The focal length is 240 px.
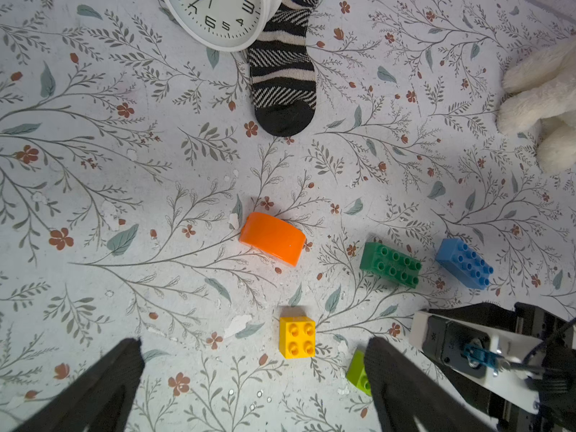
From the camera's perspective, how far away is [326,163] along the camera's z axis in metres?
0.29

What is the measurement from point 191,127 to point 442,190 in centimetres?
33.3

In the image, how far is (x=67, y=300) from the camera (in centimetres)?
18.9

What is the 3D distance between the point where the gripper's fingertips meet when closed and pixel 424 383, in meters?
0.05

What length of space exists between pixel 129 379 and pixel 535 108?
0.53 meters

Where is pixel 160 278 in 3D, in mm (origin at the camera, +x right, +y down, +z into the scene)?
(-123, 56, 218)

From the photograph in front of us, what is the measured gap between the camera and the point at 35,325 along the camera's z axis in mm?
179

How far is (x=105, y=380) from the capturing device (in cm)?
6.6

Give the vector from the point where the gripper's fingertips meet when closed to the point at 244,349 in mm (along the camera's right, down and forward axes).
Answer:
(-34, 76, 146)

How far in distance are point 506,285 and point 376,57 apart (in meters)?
0.35

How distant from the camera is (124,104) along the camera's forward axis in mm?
220

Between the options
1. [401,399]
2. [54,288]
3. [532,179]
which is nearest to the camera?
[401,399]

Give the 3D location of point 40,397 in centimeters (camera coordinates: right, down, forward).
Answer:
(-20.4, 14.1, 17.6)

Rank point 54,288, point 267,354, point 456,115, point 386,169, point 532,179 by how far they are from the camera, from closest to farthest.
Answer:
point 54,288, point 267,354, point 386,169, point 456,115, point 532,179

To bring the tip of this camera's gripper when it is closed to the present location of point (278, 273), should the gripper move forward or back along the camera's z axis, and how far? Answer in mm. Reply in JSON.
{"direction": "forward", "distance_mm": 166}

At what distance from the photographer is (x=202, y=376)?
224 mm

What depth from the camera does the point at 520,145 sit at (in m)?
0.42

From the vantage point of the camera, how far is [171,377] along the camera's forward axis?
0.21 metres

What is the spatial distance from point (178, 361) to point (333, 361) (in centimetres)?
16.2

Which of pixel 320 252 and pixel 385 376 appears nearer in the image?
pixel 385 376

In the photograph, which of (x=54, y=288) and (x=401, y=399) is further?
(x=54, y=288)

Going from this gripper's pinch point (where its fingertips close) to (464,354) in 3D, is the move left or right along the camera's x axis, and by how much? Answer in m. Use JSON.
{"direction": "right", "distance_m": 0.141}

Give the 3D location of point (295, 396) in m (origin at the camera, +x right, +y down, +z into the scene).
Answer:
(0.006, 0.176, 0.255)

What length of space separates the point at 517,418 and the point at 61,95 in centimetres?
47.2

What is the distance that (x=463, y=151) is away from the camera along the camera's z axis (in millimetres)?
376

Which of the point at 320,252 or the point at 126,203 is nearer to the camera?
the point at 126,203

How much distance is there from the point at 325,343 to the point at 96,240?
25.1 centimetres
